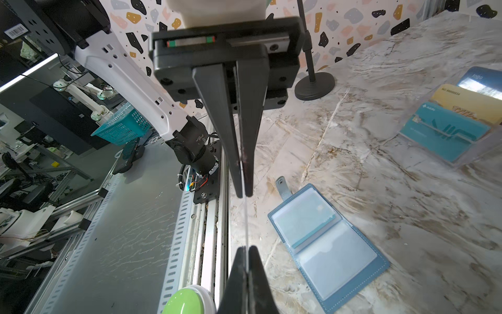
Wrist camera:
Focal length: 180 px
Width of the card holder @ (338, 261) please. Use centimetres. Roughly 10.1 cm.
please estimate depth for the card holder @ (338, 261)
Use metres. The camera is 0.248 m from the card holder @ (338, 261).
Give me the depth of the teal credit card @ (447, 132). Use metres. It's 0.270 m away.
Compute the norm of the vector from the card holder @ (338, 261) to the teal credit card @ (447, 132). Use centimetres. Approximately 24.9 cm.
